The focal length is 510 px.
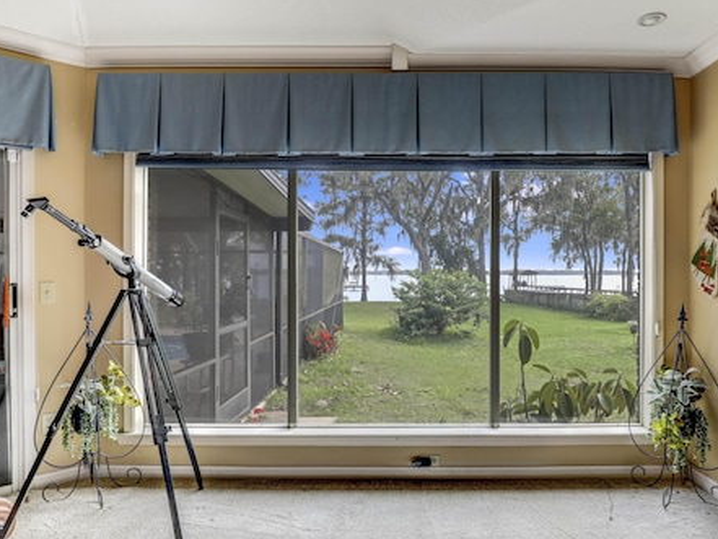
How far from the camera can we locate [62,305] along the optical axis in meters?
3.03

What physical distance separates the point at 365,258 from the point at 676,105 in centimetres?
201

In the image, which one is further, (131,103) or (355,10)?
(131,103)

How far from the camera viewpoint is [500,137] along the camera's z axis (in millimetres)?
2756

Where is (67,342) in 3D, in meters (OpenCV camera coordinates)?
(-1.62, 0.41, 3.05)

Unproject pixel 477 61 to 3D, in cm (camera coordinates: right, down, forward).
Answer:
(67, -117, 280)

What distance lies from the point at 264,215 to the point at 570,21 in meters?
1.97

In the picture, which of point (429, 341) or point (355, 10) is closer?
point (355, 10)

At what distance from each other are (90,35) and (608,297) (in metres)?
3.22

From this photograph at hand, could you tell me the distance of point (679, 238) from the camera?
279cm

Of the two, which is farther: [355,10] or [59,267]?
[59,267]

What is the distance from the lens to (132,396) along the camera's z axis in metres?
2.83

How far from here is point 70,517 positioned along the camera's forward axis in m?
2.65

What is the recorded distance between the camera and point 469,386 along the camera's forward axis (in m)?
3.03

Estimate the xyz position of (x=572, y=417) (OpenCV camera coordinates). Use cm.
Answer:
(129, 89, 297)

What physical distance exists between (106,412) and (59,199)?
121 centimetres

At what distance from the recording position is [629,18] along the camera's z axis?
233cm

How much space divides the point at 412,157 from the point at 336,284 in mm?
880

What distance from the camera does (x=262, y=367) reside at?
317 centimetres

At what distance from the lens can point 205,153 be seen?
2999 mm

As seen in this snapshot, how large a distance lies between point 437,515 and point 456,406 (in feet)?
2.27
